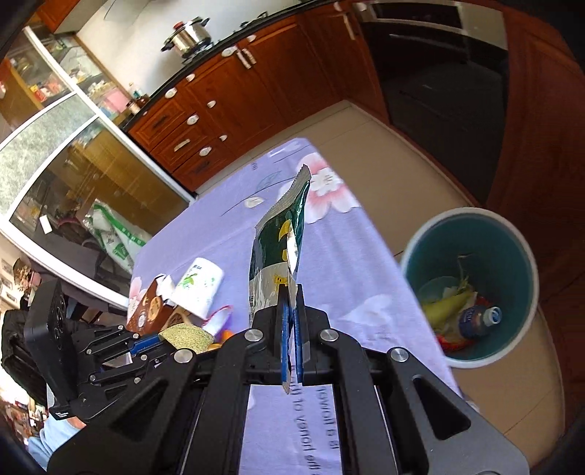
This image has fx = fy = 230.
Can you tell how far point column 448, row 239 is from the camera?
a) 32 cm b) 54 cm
a)
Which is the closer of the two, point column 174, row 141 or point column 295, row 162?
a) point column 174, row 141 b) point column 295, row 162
b)
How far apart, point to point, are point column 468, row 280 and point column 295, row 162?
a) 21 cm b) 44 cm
b)
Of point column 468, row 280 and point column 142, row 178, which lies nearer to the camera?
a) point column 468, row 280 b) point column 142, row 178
a)
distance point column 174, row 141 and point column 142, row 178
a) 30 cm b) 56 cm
a)
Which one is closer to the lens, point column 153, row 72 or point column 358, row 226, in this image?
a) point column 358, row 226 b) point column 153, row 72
a)
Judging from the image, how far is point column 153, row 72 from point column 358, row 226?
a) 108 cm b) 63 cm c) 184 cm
c)
